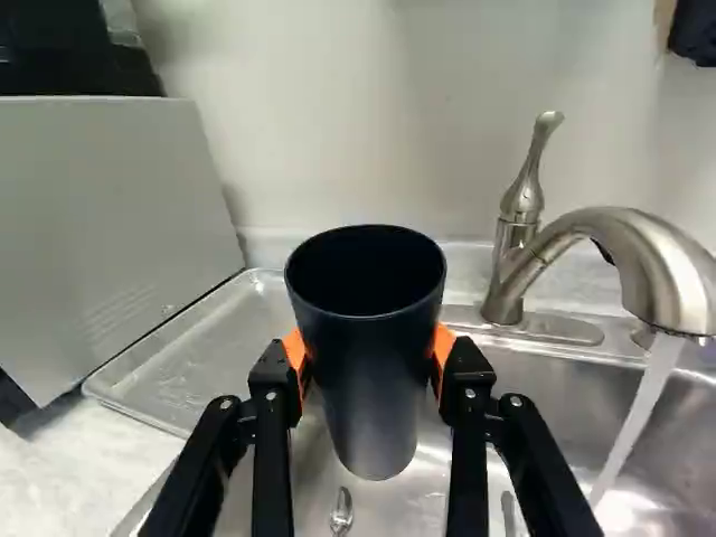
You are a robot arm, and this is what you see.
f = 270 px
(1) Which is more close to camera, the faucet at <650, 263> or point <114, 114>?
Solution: It looks like the faucet at <650, 263> is nearer.
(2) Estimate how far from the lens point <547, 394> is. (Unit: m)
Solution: The depth is 0.361 m.
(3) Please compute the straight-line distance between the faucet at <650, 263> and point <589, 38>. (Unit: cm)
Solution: Around 33.9 cm, point to point.
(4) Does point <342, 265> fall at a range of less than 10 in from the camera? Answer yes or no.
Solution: Yes
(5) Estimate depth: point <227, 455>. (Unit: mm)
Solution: Depth: 112 mm.
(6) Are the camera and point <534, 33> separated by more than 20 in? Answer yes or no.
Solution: No
